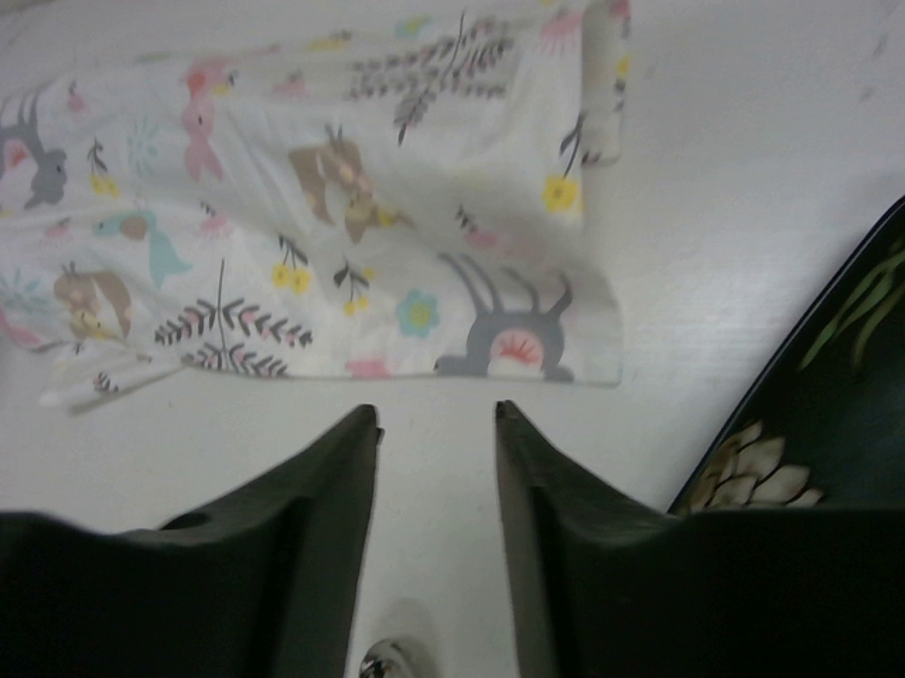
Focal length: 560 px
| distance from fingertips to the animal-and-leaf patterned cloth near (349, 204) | 16.5 cm |
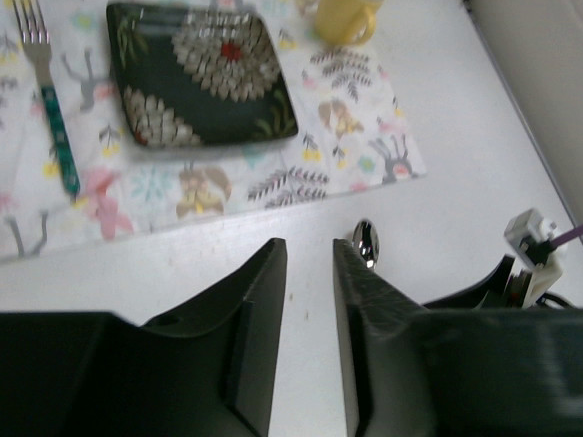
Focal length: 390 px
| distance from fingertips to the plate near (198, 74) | 38.9 cm |
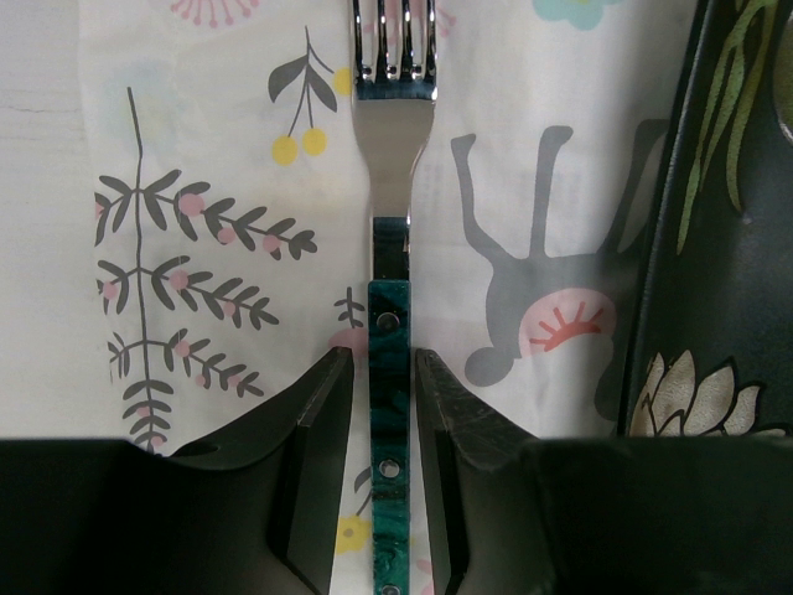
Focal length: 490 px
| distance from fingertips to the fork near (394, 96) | 7.6 cm |
